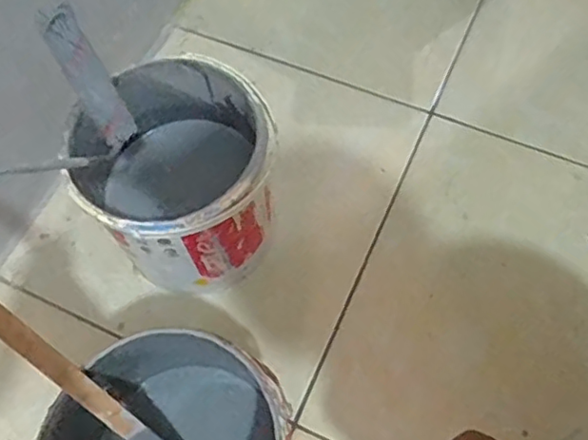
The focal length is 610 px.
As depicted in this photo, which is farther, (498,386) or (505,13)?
(505,13)

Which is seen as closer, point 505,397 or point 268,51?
point 505,397

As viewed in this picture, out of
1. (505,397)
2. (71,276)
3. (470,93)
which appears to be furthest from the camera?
(470,93)

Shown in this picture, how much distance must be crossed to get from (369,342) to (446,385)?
86 millimetres

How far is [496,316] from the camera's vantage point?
2.082 feet

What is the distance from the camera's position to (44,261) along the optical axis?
0.677 metres

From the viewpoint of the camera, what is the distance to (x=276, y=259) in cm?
66.7

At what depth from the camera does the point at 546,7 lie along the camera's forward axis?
0.782 metres

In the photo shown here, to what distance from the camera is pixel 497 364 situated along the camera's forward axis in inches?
24.28

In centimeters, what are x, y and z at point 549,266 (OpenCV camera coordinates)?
(27.0, 4.9, 65.0)

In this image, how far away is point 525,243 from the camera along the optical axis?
66.0 cm

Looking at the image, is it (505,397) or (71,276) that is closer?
(505,397)

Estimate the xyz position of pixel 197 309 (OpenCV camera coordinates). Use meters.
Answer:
(-0.101, 0.093, 0.637)

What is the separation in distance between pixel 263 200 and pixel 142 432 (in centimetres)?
23.9

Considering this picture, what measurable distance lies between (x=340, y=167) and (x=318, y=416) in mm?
279

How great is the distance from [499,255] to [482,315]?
68 millimetres

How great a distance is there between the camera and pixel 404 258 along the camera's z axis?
66.3 cm

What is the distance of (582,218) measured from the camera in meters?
0.662

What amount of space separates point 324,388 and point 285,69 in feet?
1.276

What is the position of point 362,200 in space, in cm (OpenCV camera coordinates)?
(7.7, -2.2, 69.1)

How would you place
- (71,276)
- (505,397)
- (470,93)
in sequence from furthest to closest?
1. (470,93)
2. (71,276)
3. (505,397)

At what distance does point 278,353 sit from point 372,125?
28.9 cm

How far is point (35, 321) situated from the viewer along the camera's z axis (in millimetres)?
642
